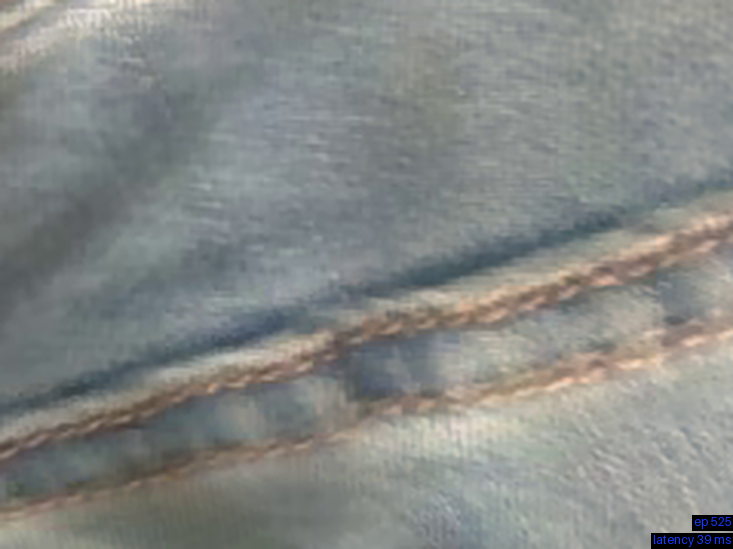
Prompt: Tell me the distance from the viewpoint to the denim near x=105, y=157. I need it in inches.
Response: Roughly 3.8 inches from the viewpoint.

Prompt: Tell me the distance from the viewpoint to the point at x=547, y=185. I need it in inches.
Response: Somewhere near 4.6 inches.

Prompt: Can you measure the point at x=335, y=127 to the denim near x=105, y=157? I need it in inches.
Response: Somewhere around 1.0 inches.

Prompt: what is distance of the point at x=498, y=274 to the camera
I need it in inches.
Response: That's 4.6 inches.

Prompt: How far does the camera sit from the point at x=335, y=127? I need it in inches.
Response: 4.2 inches.

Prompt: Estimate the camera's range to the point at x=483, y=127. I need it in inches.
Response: That's 4.4 inches.

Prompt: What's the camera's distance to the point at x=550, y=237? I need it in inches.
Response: 4.6 inches.

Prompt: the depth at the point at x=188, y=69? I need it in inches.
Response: Depth: 3.9 inches.

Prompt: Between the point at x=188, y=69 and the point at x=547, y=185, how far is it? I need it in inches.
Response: Close to 1.7 inches.

